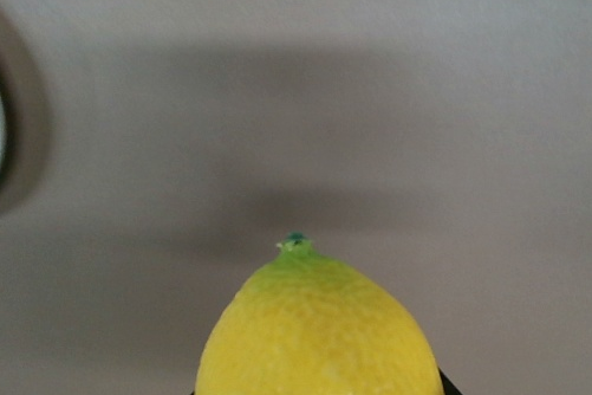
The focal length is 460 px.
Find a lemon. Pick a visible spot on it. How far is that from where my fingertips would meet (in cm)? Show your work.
Where the fingertips would meet: pixel (332, 365), depth ≈ 16.4 cm
Lemon: pixel (318, 389), depth ≈ 10.5 cm
Forward = object depth - fingertip depth = 10.5 - 16.4 = -5.9 cm
Right of the fingertips ≈ 0.1 cm
Down from the fingertips ≈ -1.6 cm
Straight-line distance = √(forward² + right² + down²) = √((-5.9)² + 0.1² + (-1.6)²) = 6.1 cm
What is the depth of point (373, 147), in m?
0.324
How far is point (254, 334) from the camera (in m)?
0.118
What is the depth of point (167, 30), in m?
0.305
